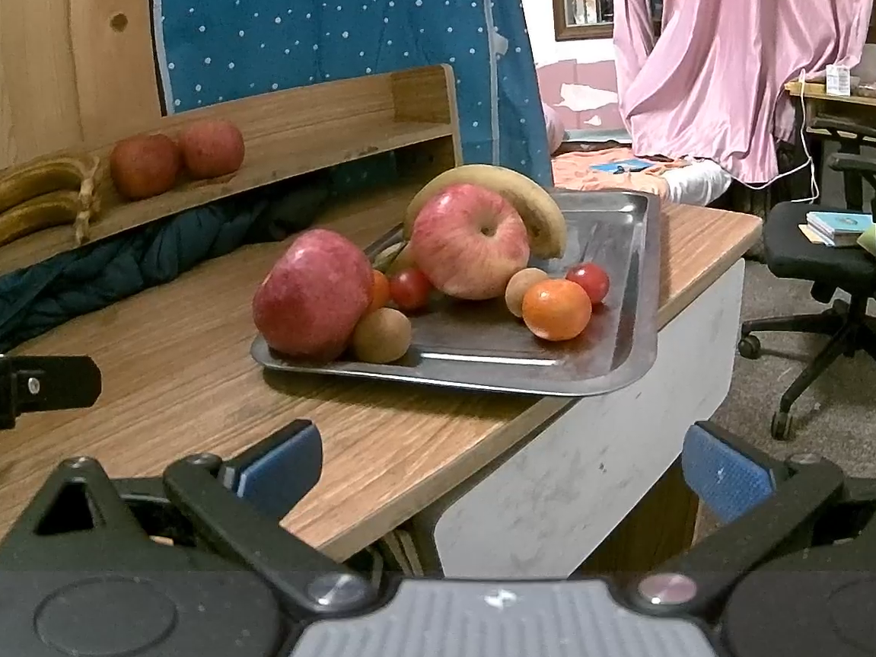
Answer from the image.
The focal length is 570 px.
### Work out which of the apple seen at [468, 237] and the banana seen at [536, 205] is closer to the camera.
The apple sits closer.

### Give your best guess for how wide the apple seen at [468, 237] is. Round it.
roughly 0.06 m

### How much distance separates the camera from the tray? Round it.
The camera is 0.28 m from the tray.

